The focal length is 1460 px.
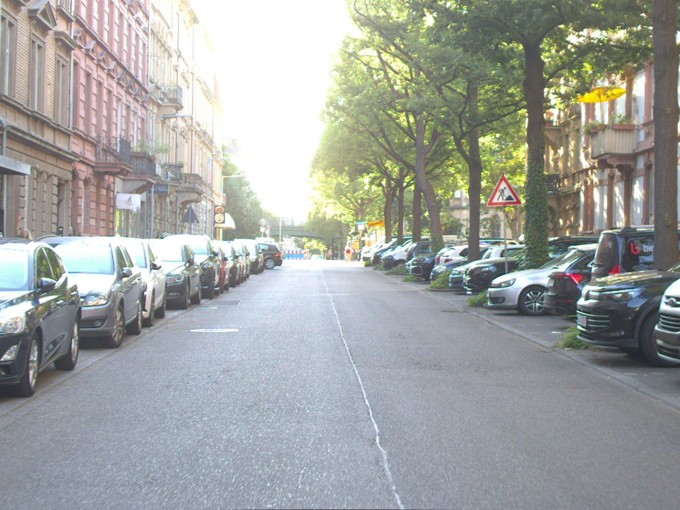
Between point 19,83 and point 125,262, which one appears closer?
point 125,262

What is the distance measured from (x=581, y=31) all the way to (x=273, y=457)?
25896 millimetres

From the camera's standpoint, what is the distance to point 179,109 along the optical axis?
242 feet

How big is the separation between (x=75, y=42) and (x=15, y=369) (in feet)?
111

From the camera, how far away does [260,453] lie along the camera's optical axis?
1012 cm

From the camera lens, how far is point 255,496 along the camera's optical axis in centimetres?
844

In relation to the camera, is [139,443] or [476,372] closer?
[139,443]

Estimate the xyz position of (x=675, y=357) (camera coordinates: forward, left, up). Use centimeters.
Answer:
(1564, -360, -109)

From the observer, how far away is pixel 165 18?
232 ft

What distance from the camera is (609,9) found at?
3132cm

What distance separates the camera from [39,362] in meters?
13.3

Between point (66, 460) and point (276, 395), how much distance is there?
4.20 m

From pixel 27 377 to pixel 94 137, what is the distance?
3795 centimetres

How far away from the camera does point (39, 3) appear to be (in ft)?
128

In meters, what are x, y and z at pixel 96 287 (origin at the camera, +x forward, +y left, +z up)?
(19.26, 3.23, -0.42)

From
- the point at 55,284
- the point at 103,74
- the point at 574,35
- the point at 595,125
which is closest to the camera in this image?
the point at 55,284

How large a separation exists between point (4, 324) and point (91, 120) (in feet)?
123

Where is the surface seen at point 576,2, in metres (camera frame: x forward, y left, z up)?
(26.54, -4.32, 4.56)

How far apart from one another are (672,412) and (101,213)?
4065cm

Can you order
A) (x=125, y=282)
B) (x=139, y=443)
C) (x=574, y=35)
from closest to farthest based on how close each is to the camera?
(x=139, y=443) < (x=125, y=282) < (x=574, y=35)

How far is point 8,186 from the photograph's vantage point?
1423 inches

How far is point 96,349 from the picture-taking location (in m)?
19.0

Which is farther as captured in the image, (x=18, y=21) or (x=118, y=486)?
(x=18, y=21)
